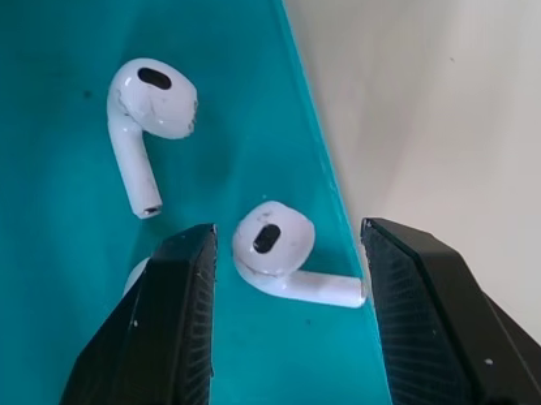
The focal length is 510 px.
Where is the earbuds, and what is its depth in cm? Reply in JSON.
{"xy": [270, 241], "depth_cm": 12.2}
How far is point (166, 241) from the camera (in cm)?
9.3
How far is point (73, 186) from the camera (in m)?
0.14
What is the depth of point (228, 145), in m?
0.15
